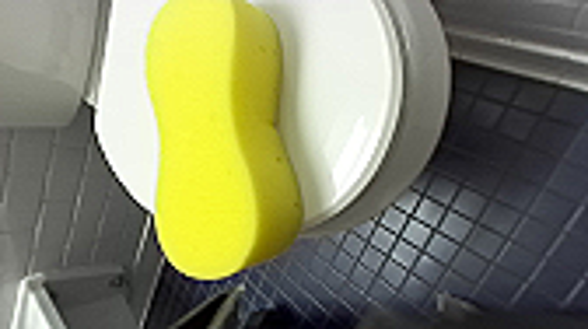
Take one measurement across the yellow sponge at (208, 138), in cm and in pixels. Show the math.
Physical size ≈ 10.2 cm
Edge pixels: (162, 141), (277, 135)
Size in the image = √((277 - 162)² + (141 - 135)²) = 115 px
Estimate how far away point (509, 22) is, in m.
0.479
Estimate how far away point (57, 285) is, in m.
0.864
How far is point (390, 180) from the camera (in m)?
0.245
